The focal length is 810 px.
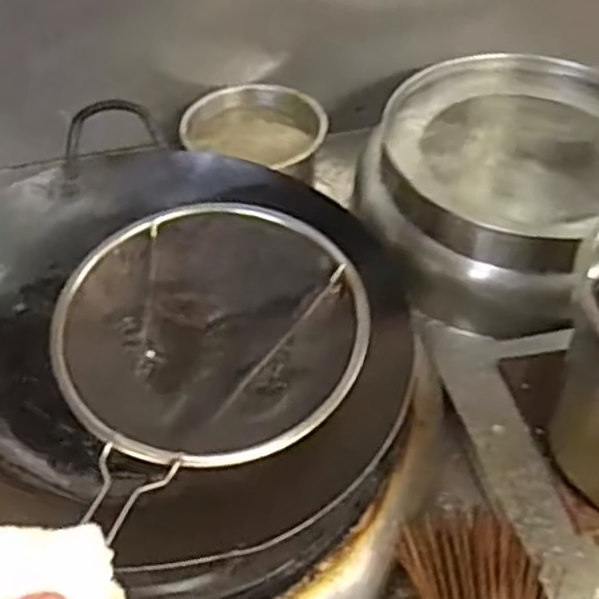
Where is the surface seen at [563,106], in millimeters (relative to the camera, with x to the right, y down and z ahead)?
(298, -222, 945)

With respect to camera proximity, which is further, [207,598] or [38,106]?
[38,106]

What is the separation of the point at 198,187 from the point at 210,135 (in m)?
0.220

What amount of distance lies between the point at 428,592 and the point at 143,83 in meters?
0.666

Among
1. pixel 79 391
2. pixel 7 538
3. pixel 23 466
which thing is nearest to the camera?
pixel 7 538

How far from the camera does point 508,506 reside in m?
0.753

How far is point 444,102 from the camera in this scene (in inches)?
39.02

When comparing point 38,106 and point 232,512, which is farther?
point 38,106

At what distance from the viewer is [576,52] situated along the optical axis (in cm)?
115.8

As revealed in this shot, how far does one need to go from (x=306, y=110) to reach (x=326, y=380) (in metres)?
0.500

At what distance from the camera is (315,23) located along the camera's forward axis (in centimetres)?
101.3

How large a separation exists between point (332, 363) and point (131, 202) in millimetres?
294

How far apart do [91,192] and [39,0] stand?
0.243 meters

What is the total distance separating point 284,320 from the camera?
659 millimetres

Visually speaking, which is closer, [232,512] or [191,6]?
[232,512]

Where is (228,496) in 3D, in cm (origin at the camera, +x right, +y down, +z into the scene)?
(-5.8, 15.6, 64.3)

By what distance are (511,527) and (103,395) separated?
0.364 m

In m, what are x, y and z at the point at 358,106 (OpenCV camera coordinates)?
(0.075, -0.258, 1.077)

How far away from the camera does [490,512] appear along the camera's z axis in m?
0.707

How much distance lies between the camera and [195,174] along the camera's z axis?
79.7 cm

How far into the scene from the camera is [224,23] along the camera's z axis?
983mm

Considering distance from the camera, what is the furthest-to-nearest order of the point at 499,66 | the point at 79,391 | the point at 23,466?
1. the point at 499,66
2. the point at 23,466
3. the point at 79,391

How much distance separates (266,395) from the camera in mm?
608
